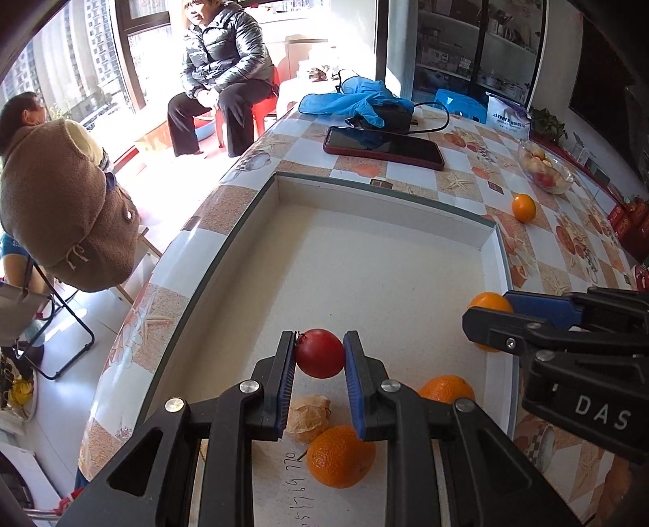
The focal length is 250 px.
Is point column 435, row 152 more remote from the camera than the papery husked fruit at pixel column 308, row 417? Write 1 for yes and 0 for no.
1
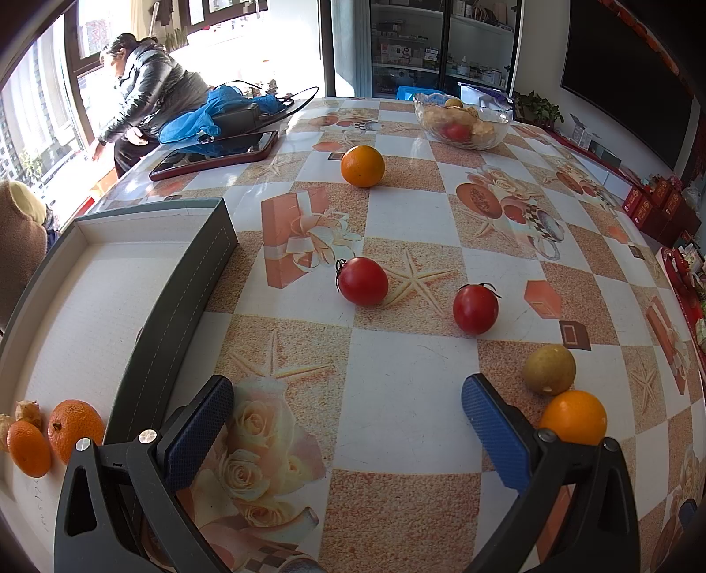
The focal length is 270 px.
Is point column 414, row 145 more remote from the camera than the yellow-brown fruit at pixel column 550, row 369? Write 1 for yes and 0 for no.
1
